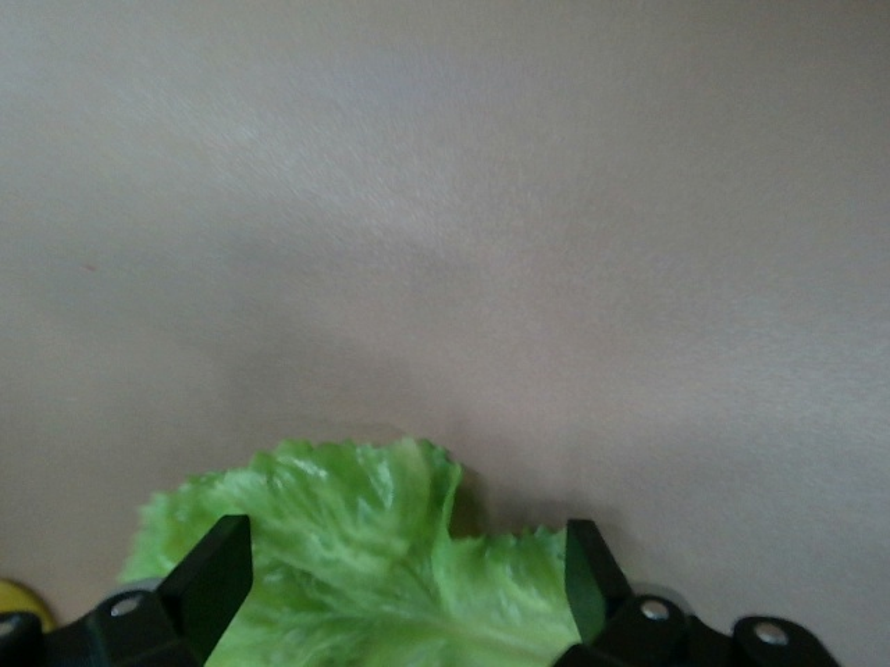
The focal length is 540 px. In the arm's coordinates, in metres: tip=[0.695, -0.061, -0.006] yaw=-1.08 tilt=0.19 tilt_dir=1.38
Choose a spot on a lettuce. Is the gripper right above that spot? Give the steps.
Lettuce: pixel (366, 580)
Going straight down, the gripper lands at: (413, 531)
Gap right in the image ≈ -0.010 m
Gap up in the image ≈ -0.008 m
Image right, in the arm's axes = (cos(yaw), sin(yaw)) = (cos(-1.08), sin(-1.08)) = (0.471, -0.882)
Image up, in the arm's axes = (-sin(yaw), cos(yaw)) = (0.882, 0.471)
Move = gap right · image right + gap up · image up = -0.010 · (0.471, -0.882) + (-0.008) · (0.882, 0.471) = (-0.012, 0.005) m
Goal = tip + move = (0.695, -0.061) + (-0.012, 0.005) = (0.683, -0.056) m
Length of the move = √((-0.012)² + 0.005²) = 0.013 m
Lined up (within 0.02 m)? 0.013 < 0.02, so yes
